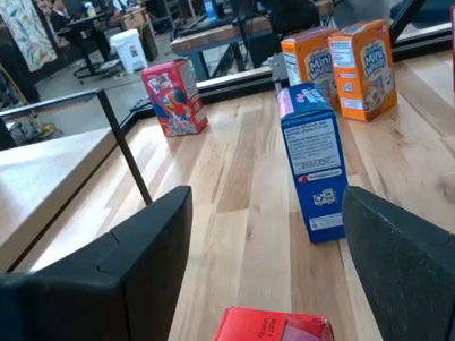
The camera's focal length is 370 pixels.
(1) What is the vertical displacement of the red cereal box at <248, 324> from the gripper axis in the gripper frame?
Solution: 5 centimetres down
(2) Needed: the hand-frame displacement taking the fingertips to the orange cereal box at <361, 50>.
Solution: 15 centimetres to the right, 0 centimetres up, 39 centimetres forward
(3) Should you shift left or right to be lined up with the blue box at <310, 133>?
Solution: right
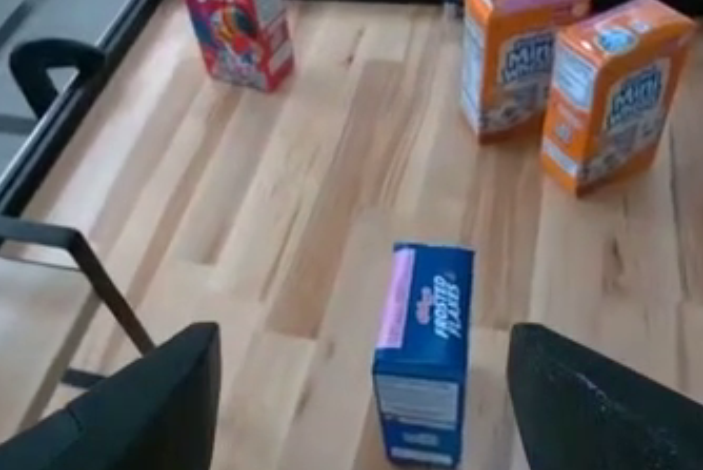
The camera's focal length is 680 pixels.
(4) What is the vertical displacement of the orange cereal box at <624, 49> from the gripper axis in the gripper frame?
Solution: 2 centimetres up
(5) Should you shift left or right to be lined up with the orange cereal box at <624, 49>?
Solution: right
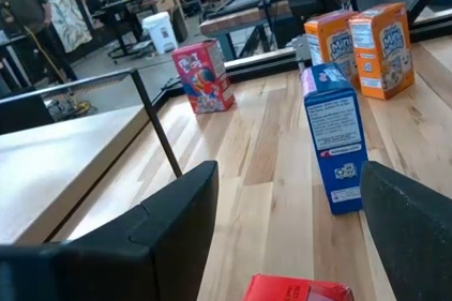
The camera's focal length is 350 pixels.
(6) What is the vertical displacement of the red cereal box at <275, 291> from the gripper axis in the gripper frame?
Solution: 4 centimetres down
(7) Should you shift left or right to be lined up with the orange cereal box at <380, 33>?
Solution: right
